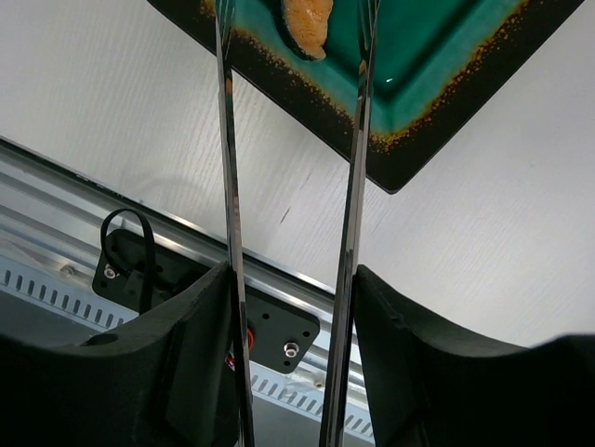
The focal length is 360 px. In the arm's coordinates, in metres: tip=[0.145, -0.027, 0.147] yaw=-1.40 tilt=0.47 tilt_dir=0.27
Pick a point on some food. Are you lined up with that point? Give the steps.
Food: at (304, 16)
Going straight down, the gripper lands at: (306, 182)
Gap right in the image ≈ -0.003 m
Gap up in the image ≈ 0.109 m
Image right, in the arm's axes = (cos(yaw), sin(yaw)) = (cos(-1.40), sin(-1.40)) = (0.170, -0.985)
Image up, in the arm's axes = (-sin(yaw), cos(yaw)) = (0.985, 0.170)
Move = gap right × image right + gap up × image up = -0.003 × (0.170, -0.985) + 0.109 × (0.985, 0.170) = (0.107, 0.021) m
New position = tip + move = (0.145, -0.027) + (0.107, 0.021) = (0.252, -0.006) m
Distance to move = √(0.107² + 0.021²) = 0.109 m
Lined up (within 0.02 m)? 0.109 ≥ 0.02, so no
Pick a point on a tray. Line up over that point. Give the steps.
Tray: at (447, 51)
Going straight down, the gripper lands at: (306, 182)
Gap right in the image ≈ 0.088 m
Gap up in the image ≈ 0.091 m
Image right, in the arm's axes = (cos(yaw), sin(yaw)) = (cos(-1.40), sin(-1.40)) = (0.170, -0.985)
Image up, in the arm's axes = (-sin(yaw), cos(yaw)) = (0.985, 0.170)
Move = gap right × image right + gap up × image up = 0.088 × (0.170, -0.985) + 0.091 × (0.985, 0.170) = (0.105, -0.071) m
New position = tip + move = (0.145, -0.027) + (0.105, -0.071) = (0.250, -0.098) m
Distance to move = √(0.105² + (-0.071)²) = 0.127 m
Lined up already (within 0.02 m)? 0.127 ≥ 0.02, so no
